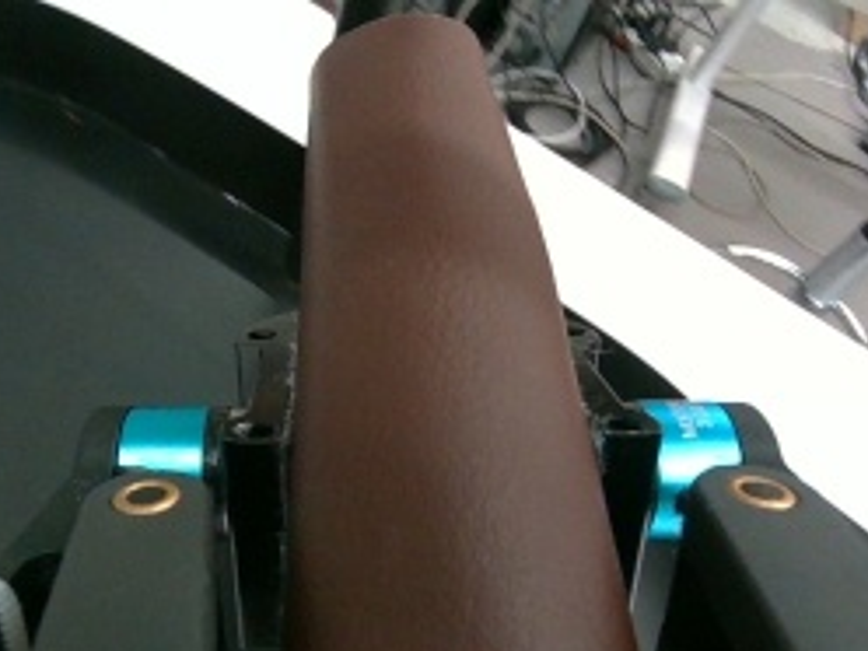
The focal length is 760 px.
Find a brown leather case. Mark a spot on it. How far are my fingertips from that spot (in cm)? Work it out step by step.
Where the fingertips would meet: pixel (409, 463), depth ~ 11.2 cm
Brown leather case: pixel (456, 435), depth ~ 7.9 cm
Forward = object depth - fingertip depth = 7.9 - 11.2 = -3.3 cm
Right of the fingertips ~ 0.2 cm
Down from the fingertips ~ -0.5 cm
Total distance = sqrt(forward**2 + right**2 + down**2) = sqrt((-3.3)**2 + 0.2**2 + (-0.5)**2) = 3.3 cm
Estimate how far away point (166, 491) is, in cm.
7.9
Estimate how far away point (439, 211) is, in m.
0.10
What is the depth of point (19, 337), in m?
0.17
